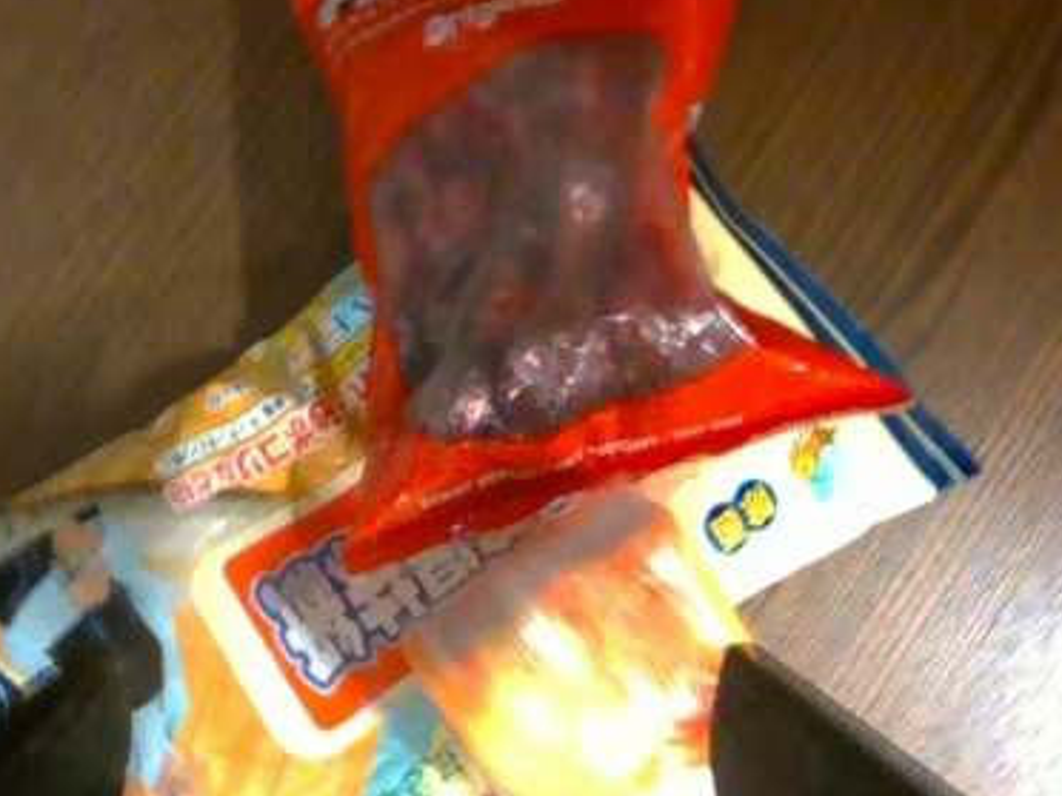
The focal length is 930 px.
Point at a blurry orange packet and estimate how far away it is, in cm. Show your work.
Position in the image: (572, 669)
Opposite edges: (483, 775), (723, 615)
Size in pixels = sqrt((723 - 483)**2 + (775 - 615)**2) = 288 px
True size ~ 5.0 cm
Depth = focal length * true size / size in pixels = 930 * 5.0 / 288 = 16.1 cm
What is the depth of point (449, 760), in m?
0.188
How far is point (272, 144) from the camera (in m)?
0.259
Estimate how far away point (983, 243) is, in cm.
24.4
